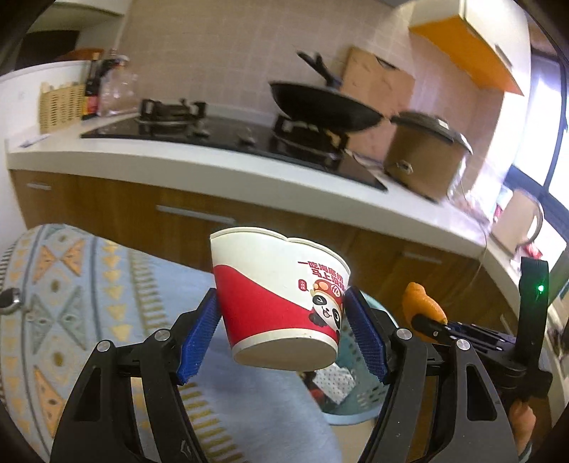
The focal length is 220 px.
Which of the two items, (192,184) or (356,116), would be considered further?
(356,116)

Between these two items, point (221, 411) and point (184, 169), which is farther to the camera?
point (184, 169)

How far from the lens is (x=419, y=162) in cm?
51.0

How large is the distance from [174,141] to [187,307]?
30.1 cm

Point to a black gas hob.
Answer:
[227, 131]

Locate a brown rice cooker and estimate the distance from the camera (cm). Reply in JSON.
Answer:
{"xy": [423, 152], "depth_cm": 49.2}

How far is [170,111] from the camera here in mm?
467

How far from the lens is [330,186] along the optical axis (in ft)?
1.139

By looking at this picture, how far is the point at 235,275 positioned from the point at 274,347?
4.0 centimetres

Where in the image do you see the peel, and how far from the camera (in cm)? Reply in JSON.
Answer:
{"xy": [423, 303], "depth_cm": 19.1}

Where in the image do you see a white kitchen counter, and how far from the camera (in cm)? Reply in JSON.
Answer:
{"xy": [177, 156], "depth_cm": 29.2}

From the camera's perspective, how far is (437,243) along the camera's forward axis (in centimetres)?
40.9

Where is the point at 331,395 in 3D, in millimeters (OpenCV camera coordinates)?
(98, 334, 361)

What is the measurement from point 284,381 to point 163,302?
16.2 centimetres

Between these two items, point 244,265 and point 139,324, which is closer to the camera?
point 244,265

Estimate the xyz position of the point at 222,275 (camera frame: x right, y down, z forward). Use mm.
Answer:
(-32, 21, 110)

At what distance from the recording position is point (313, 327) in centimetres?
8.2

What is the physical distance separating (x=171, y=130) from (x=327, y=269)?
45.9 centimetres

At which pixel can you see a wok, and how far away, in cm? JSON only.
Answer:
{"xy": [320, 106], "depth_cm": 41.7}

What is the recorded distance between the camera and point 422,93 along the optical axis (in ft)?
2.239

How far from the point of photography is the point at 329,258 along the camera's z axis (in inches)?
4.77

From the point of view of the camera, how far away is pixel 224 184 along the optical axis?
31.7 centimetres
